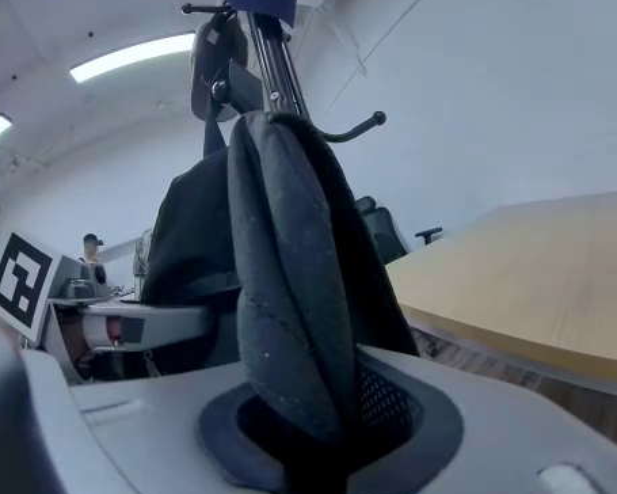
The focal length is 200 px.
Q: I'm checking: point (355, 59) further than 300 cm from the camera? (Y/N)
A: N
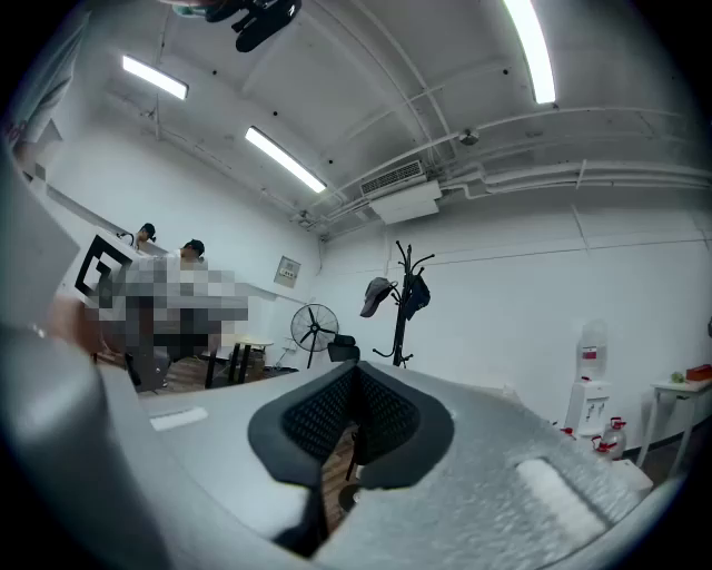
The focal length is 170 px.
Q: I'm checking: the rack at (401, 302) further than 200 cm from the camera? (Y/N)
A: N
